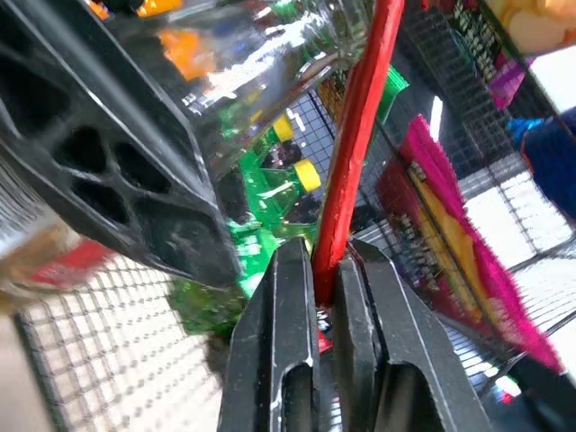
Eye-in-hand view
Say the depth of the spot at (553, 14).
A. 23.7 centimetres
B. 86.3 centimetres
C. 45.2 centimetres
A.
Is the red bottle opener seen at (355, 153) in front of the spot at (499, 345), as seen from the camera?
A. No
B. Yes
B.
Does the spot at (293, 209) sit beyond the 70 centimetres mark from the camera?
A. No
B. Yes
A.
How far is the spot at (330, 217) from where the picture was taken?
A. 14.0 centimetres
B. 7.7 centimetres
B.
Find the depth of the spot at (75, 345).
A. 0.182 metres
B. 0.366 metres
A.
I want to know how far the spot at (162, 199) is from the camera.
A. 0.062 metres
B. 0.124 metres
A.
